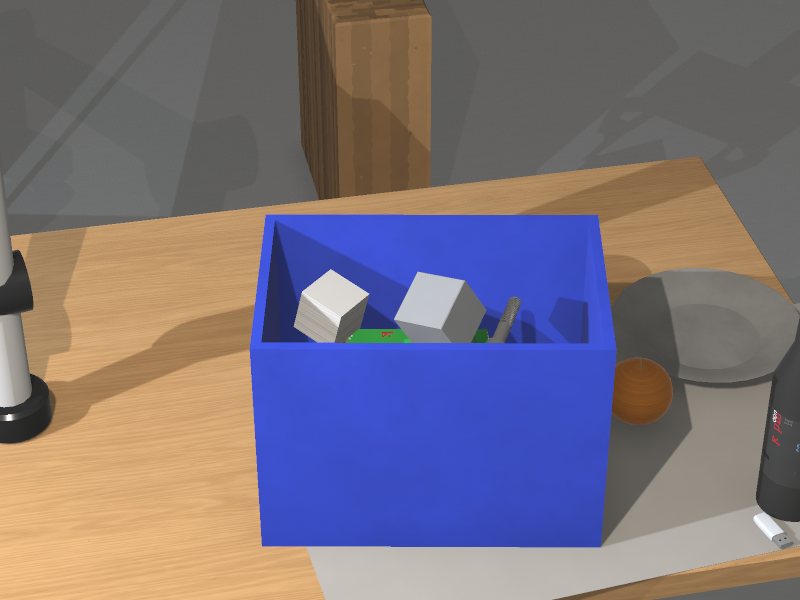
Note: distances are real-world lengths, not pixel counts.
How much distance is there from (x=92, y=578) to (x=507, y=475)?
14.64 inches

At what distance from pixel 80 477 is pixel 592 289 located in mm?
504

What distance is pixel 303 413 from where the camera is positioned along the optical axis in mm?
1599

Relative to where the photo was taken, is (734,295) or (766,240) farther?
(766,240)

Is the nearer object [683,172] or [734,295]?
[734,295]

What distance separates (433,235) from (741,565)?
0.400 meters

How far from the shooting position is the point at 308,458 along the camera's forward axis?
1.628 meters

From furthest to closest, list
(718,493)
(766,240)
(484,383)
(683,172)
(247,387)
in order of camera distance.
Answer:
(766,240) → (683,172) → (247,387) → (718,493) → (484,383)

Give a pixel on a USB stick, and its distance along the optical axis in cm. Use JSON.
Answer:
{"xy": [772, 530], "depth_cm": 169.2}

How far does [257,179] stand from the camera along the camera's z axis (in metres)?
3.673

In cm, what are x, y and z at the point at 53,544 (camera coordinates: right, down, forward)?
(-30.8, 21.7, 169.2)

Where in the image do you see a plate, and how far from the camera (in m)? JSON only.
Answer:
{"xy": [705, 324], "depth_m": 1.946}

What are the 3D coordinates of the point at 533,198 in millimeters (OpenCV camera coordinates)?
(150, -114, 2146)

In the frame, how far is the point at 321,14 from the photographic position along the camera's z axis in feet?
10.739

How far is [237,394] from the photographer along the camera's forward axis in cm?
186.3

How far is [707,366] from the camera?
1889mm

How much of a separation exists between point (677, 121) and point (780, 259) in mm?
505

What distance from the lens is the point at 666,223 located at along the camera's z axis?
2.104 m

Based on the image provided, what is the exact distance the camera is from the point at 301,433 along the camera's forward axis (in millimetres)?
1612
